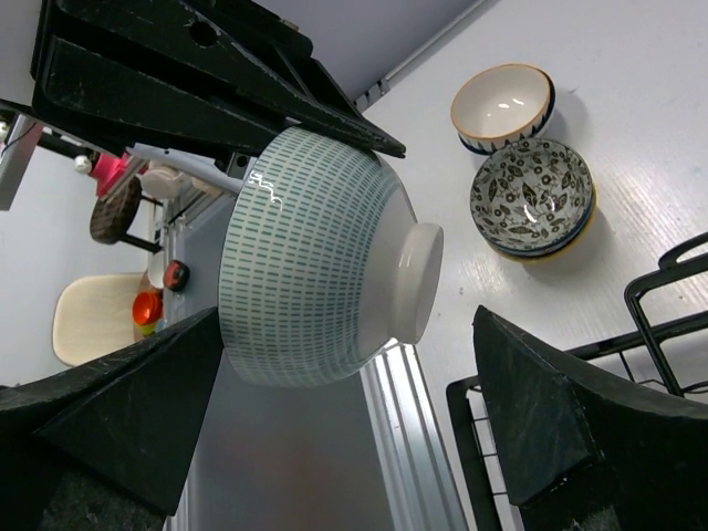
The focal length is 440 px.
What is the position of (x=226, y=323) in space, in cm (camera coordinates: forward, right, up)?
(14.2, -4.5, -2.0)

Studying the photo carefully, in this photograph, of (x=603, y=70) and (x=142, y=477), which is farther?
(x=603, y=70)

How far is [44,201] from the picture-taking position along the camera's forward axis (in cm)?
205.3

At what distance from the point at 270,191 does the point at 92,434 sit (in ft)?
0.273

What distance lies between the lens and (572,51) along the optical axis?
551mm

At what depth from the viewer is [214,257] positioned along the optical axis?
921 millimetres

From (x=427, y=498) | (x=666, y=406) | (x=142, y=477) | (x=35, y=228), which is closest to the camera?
(x=666, y=406)

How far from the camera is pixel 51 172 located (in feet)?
6.949

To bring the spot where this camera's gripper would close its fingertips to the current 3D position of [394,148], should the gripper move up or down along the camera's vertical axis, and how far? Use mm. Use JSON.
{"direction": "up", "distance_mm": 61}

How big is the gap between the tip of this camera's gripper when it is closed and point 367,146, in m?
0.063

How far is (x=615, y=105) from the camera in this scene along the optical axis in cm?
49.4

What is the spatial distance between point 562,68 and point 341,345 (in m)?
0.555

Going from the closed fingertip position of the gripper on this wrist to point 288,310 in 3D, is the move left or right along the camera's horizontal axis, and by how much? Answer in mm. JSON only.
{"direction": "left", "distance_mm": 18}

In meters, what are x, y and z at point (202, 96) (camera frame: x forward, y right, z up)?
(0.159, -0.059, 0.061)

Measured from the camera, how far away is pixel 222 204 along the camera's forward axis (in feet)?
3.173

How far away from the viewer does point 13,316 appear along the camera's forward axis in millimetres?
1824

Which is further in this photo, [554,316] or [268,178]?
[554,316]

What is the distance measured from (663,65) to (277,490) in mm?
729

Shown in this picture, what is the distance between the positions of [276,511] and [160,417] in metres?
0.607

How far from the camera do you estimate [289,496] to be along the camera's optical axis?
610 millimetres

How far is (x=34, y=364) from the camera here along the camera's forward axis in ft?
5.975

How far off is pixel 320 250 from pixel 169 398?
6.0cm

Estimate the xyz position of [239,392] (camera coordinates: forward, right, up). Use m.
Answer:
(0.745, -0.212, -0.222)

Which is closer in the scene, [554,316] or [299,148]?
[299,148]

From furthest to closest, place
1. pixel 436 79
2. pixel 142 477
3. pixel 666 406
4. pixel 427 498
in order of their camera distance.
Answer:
1. pixel 436 79
2. pixel 427 498
3. pixel 142 477
4. pixel 666 406

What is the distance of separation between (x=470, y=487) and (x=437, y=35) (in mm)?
670

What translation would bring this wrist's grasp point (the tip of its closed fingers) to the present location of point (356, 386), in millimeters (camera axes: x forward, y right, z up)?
(448, -3, -151)
